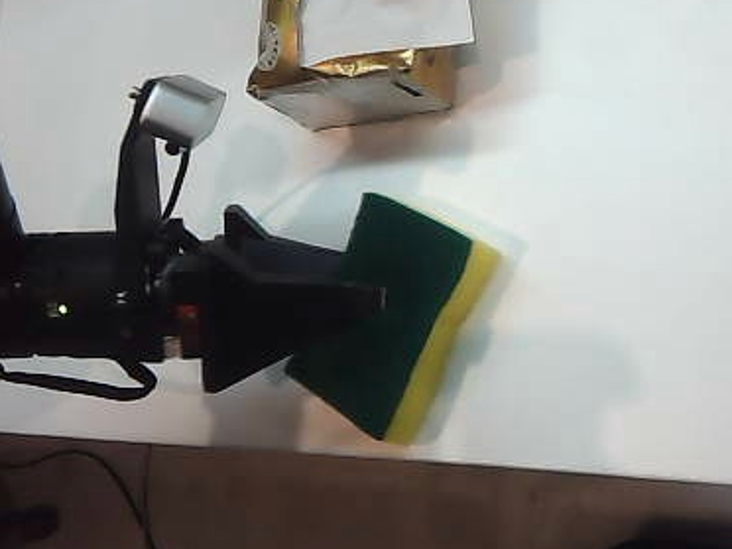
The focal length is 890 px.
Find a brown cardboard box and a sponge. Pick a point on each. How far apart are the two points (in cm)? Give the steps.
Brown cardboard box: pixel (351, 89), depth ≈ 44.6 cm
Sponge: pixel (380, 372), depth ≈ 41.7 cm
Difference across the image ≈ 13.9 cm
Depth difference = 44.6 − 41.7 = 2.9 cm
Distance = √(difference across the image² + depth difference²) = √(13.9² + 2.9²) = 14.2 cm
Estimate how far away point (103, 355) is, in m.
0.386
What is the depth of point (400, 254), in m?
0.425
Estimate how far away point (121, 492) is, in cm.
170.1
